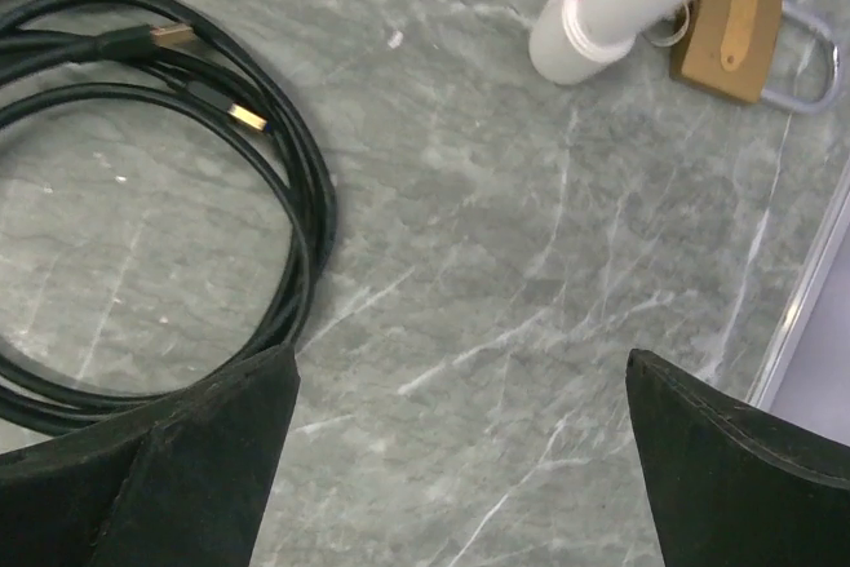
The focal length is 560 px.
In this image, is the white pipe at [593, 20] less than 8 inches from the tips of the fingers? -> yes
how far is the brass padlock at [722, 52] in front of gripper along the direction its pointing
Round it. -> 19 centimeters
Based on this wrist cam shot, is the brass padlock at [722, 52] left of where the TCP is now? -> no
